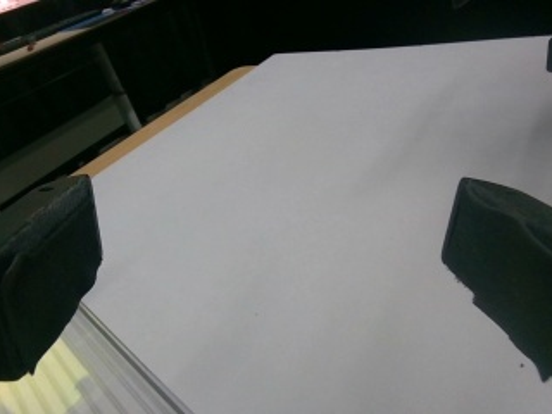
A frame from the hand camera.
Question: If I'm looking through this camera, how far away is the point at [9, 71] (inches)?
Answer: 37.3 in

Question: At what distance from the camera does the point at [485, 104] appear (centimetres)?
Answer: 37.2 cm

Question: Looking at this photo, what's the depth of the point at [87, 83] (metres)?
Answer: 1.707 m

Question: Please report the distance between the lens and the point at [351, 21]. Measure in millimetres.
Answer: 958 mm

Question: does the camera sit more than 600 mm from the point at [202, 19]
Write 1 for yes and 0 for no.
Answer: 1

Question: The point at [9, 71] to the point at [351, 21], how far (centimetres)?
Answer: 91.1 cm

